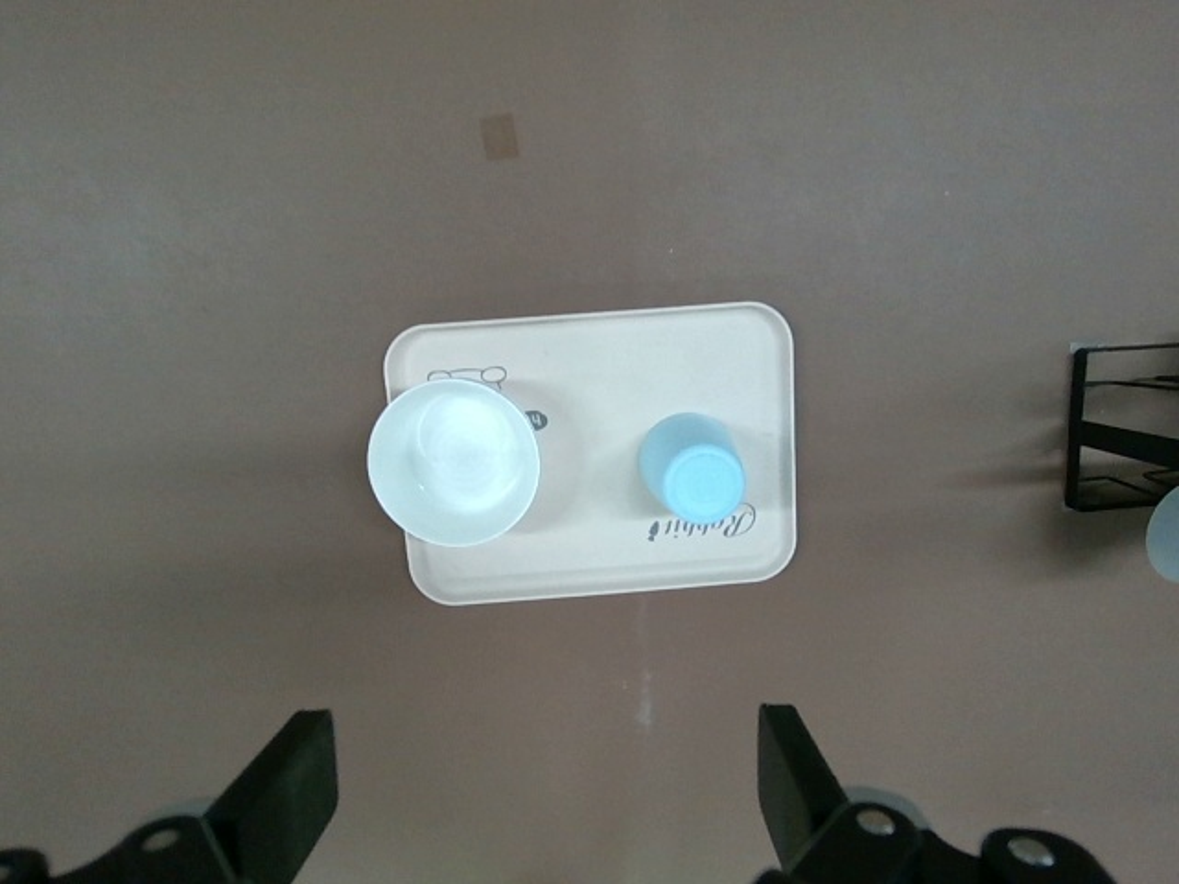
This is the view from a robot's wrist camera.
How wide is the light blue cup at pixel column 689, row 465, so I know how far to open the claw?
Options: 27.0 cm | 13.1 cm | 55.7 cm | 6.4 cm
6.4 cm
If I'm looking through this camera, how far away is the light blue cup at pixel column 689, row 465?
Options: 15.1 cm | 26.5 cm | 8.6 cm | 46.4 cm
46.4 cm
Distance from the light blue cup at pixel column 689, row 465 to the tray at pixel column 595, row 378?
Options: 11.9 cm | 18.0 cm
11.9 cm
